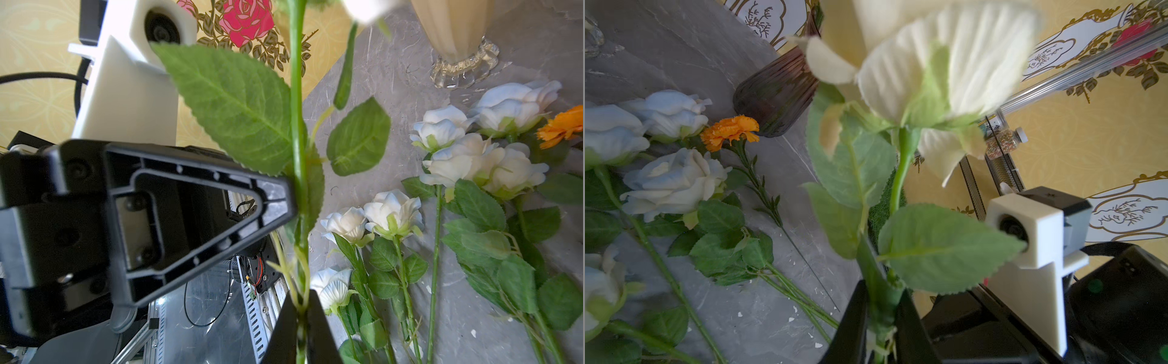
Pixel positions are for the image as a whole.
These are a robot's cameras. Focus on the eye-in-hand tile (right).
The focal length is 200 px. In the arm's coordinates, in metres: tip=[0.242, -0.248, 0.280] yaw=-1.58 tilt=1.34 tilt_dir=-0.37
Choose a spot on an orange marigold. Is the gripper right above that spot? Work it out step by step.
Orange marigold: at (728, 130)
Spot straight below the gripper: (675, 322)
Offset right in the picture ~ -0.053 m, ignoring height (the point only appears right of the landing spot because of the viewpoint)
Offset up in the picture ~ 0.206 m
Picture right, in the arm's axes = (cos(yaw), sin(yaw)) = (cos(-1.58), sin(-1.58)) = (-0.009, -1.000)
Picture up, in the arm's axes = (-sin(yaw), cos(yaw)) = (1.000, -0.009)
Move = offset right * picture right + offset up * picture up = -0.053 * (-0.009, -1.000) + 0.206 * (1.000, -0.009) = (0.206, 0.051) m
Goal = tip + move = (0.242, -0.248) + (0.206, 0.051) = (0.448, -0.197) m
Length of the move = sqrt(0.206**2 + 0.051**2) = 0.212 m
Lined up (within 0.02 m)? 0.212 >= 0.02, so no
